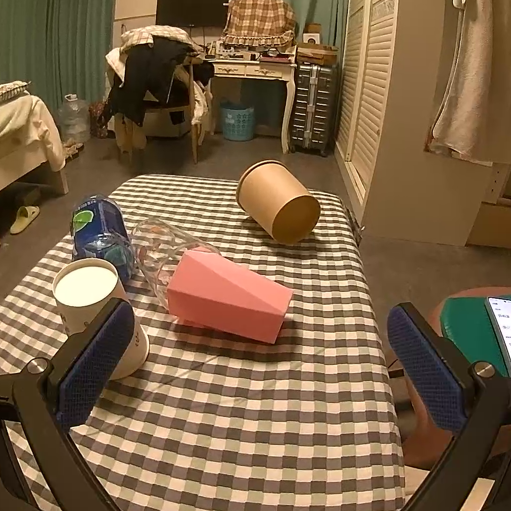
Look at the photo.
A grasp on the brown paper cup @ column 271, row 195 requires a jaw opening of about 2.9 inches.
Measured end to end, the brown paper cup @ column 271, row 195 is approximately 4.7 inches.
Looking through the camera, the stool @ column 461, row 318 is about 13.1 inches away.
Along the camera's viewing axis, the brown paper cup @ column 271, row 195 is 14.7 inches out.
